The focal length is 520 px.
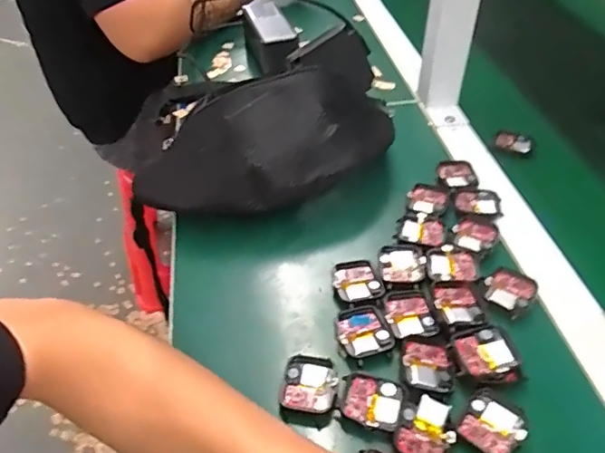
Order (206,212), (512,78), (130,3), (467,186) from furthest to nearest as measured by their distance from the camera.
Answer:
(512,78), (130,3), (467,186), (206,212)

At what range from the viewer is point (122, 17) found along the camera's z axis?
0.738 meters

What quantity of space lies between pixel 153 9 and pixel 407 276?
55.3cm

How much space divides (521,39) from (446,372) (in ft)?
3.618

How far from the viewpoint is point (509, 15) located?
1198 millimetres

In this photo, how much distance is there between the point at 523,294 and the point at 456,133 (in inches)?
9.04

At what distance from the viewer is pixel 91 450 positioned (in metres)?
1.099

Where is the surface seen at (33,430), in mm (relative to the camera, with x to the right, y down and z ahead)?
(-584, 443, 1132)

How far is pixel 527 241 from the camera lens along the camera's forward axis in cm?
46.6

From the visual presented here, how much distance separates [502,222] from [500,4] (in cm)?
88.9

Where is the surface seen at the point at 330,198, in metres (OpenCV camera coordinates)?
(0.028, -0.028, 0.534)

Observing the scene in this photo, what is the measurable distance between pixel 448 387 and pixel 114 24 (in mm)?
666

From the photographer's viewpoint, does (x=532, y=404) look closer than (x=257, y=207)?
Yes

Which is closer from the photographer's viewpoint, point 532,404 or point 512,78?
point 532,404

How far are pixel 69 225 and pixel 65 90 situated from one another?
2.957 ft

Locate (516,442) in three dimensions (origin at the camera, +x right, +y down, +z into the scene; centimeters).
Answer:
(13.6, 13.7, 33.2)

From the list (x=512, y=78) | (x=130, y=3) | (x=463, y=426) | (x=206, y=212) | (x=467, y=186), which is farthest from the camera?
(x=512, y=78)

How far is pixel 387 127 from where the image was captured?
526mm

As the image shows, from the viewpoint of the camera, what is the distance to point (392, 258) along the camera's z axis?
45.1cm

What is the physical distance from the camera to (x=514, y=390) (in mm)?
362

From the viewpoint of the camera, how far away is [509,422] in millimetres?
342

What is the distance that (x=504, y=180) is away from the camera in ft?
1.712
